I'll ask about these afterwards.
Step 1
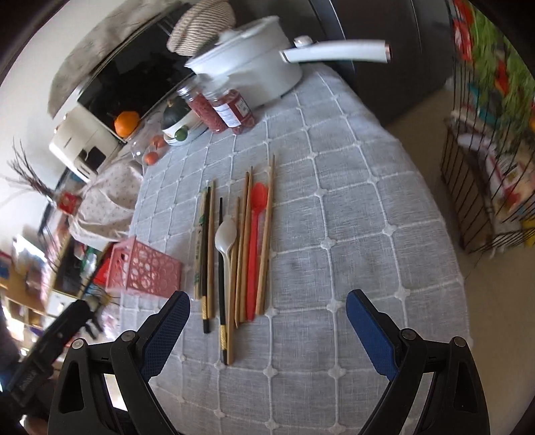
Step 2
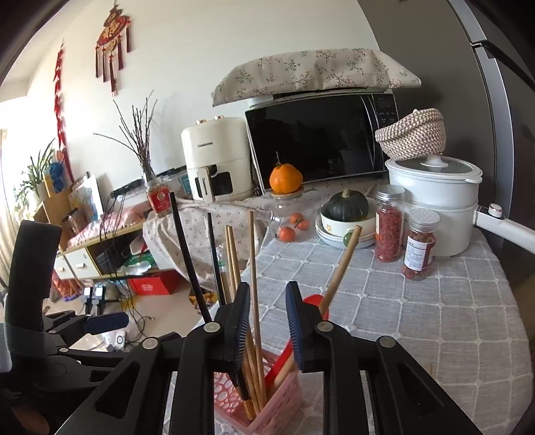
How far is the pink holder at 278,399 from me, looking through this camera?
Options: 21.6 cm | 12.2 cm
12.2 cm
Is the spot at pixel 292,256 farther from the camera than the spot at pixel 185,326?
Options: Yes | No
No
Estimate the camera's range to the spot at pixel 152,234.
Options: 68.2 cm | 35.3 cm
68.2 cm
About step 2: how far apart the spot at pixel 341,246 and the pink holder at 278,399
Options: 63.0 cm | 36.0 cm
36.0 cm
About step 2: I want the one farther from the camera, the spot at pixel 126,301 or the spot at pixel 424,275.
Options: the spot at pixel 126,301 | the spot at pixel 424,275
the spot at pixel 126,301
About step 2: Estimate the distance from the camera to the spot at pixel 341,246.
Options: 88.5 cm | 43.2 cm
43.2 cm
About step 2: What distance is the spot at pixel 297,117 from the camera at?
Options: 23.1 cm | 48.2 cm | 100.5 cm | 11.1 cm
48.2 cm
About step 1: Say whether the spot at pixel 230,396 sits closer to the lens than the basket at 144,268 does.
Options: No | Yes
Yes
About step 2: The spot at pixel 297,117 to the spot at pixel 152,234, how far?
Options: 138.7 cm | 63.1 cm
63.1 cm
